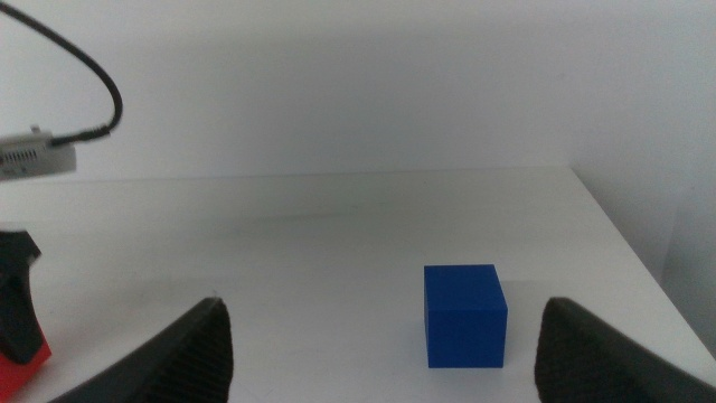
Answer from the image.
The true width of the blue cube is 2.0 in.
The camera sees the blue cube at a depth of 12.6 in.
